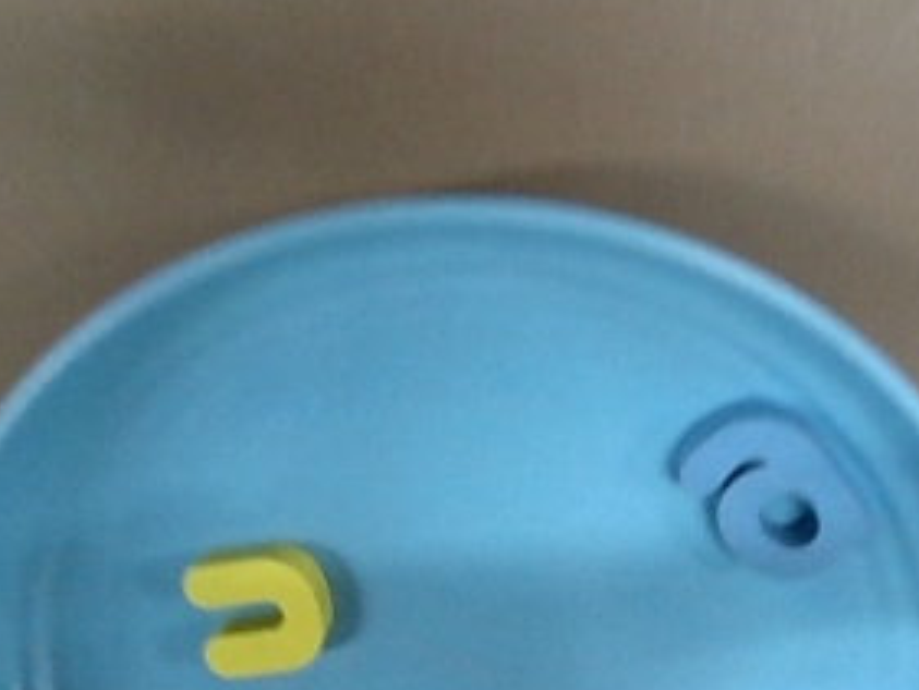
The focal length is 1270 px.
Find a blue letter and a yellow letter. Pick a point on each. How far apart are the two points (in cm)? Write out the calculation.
Blue letter: at (773, 501), depth: about 22.4 cm
Yellow letter: at (315, 613), depth: about 23.2 cm
Offset across the image: about 8.5 cm
Depth offset = 23.2 - 22.4 = 0.8 cm
Straight-line distance = sqrt(offset across the image^2 + depth offset^2) = sqrt(8.5^2 + 0.8^2) = 8.5 cm
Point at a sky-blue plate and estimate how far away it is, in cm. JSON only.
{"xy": [459, 325], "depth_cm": 21.4}
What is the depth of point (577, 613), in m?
0.238
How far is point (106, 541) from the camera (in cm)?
23.0
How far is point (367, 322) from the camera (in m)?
0.213
